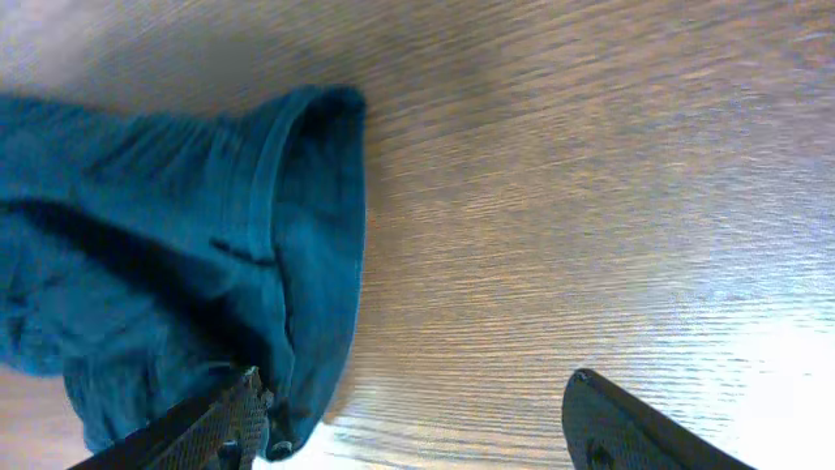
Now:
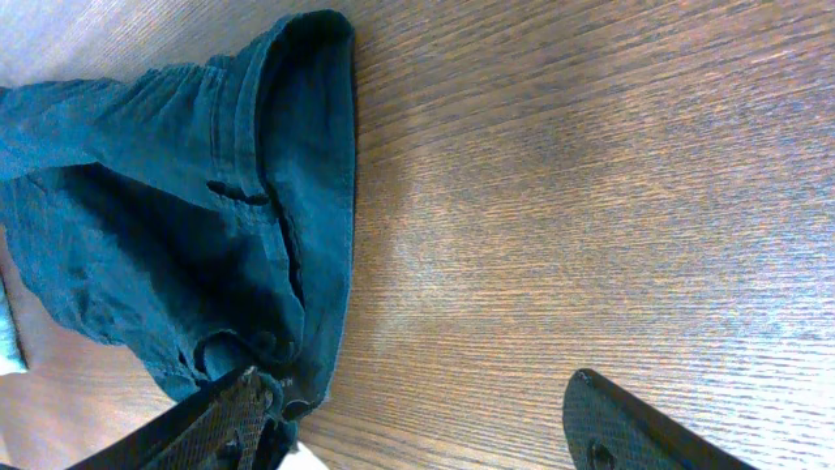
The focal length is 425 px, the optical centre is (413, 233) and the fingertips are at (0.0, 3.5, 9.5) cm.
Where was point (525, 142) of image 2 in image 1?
[501, 143]
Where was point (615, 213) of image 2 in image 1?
[580, 203]
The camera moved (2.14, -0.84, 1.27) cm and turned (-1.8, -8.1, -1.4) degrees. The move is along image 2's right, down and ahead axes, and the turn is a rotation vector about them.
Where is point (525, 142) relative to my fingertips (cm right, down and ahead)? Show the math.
Same point in image 1: (501, 143)
Lens distortion: small
Without the rotation = (501, 143) rotated by (1.8, 8.1, 1.4) degrees = (569, 128)
Shift in x = 569 − 525 = 44 px
Pixels from centre = 569 − 413 = 156 px
Depth = (focal length × move right − pixels from centre × move ahead) / shift = (425 × 2.14 − 156 × 1.27) / 44 = (909.5 − 198.12) / 44 = 711.38 / 44 = 16.2 cm
Right of the camera = (x − centre x) × depth / focal length = (525 − 413) × 16.2 / 425 = 4.3 cm
Down from the camera = (y − centre y) × depth / focal length = (142 − 233) × 16.2 / 425 = -3.5 cm
Offset = (right, down, depth) − fingertips = (4.3, -3.5, 16.2) − (0.0, 3.5, 9.5) = (4.3, -7.0, 6.7) cm
Between the fingers? no
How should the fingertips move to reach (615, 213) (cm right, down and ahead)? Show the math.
Same point in image 1: (580, 203)
Lens distortion: small
Without the rotation = (580, 203) rotated by (1.8, 8.1, 1.4) degrees = (655, 192)
Shift in x = 655 − 615 = 40 px
Pixels from centre = 655 − 413 = 242 px
Depth = (focal length × move right − pixels from centre × move ahead) / shift = (425 × 2.14 − 242 × 1.27) / 40 = (909.5 − 307.34) / 40 = 602.16 / 40 = 15.1 cm
Right of the camera = (x − centre x) × depth / focal length = (615 − 413) × 15.1 / 425 = 7.2 cm
Down from the camera = (y − centre y) × depth / focal length = (213 − 233) × 15.1 / 425 = -0.7 cm
Offset = (right, down, depth) − fingertips = (7.2, -0.7, 15.1) − (0.0, 3.5, 9.5) = (7.2, -4.2, 5.6) cm
Between the fingers? no
